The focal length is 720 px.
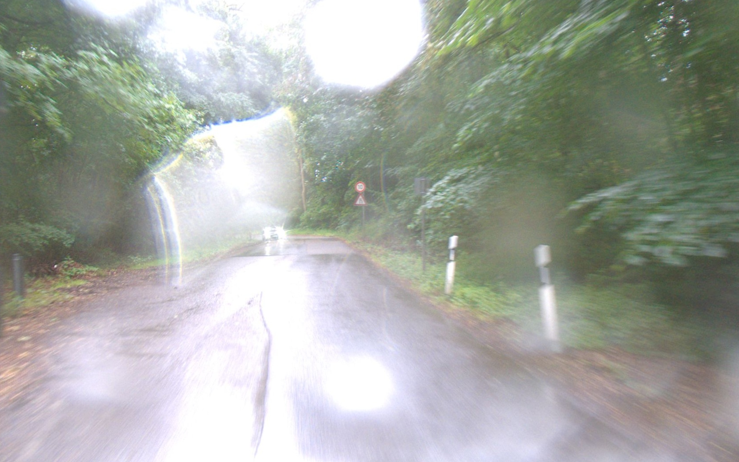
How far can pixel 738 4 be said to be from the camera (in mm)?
6574

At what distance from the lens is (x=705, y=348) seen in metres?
8.33

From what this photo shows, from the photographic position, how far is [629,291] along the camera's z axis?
13.2 meters

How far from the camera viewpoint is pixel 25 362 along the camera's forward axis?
25.6 feet

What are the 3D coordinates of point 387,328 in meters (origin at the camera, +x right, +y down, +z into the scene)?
(0.26, 1.30, 10.06)

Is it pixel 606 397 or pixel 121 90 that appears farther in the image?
pixel 121 90

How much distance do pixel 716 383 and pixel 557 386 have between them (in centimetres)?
185

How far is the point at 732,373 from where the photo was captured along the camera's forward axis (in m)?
7.29

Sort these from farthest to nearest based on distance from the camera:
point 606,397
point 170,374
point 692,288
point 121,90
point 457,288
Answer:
1. point 457,288
2. point 692,288
3. point 121,90
4. point 170,374
5. point 606,397

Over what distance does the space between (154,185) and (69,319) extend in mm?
18553

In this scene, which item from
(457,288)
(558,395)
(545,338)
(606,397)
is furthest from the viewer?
(457,288)

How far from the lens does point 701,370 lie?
7.39m

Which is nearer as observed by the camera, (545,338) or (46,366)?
(46,366)

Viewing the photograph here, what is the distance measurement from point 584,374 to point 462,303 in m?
5.60

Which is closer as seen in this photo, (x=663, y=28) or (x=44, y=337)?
(x=44, y=337)

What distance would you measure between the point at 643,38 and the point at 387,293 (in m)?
6.73

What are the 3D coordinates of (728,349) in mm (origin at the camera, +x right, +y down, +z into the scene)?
(3945, 1241, 7978)

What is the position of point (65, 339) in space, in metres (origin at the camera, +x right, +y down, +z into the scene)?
(-4.01, 1.36, 9.39)

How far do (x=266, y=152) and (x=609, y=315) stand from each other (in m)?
64.3

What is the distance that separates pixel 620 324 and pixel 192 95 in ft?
109

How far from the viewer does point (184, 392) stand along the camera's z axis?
21.6 ft

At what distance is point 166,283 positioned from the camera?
17.9 metres

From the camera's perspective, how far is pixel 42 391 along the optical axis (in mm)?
6594
